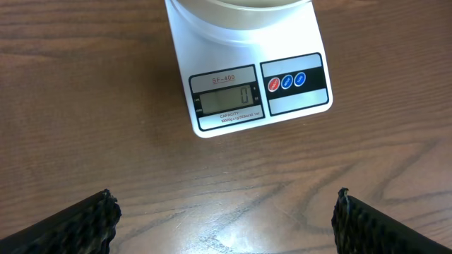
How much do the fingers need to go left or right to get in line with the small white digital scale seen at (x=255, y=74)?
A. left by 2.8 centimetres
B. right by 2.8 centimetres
B
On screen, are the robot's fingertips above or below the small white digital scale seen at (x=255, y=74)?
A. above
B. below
B
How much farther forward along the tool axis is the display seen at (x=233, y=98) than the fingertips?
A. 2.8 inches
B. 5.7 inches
B
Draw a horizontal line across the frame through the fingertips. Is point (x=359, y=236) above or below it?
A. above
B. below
B
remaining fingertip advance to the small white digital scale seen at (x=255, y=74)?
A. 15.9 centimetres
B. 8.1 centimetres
A
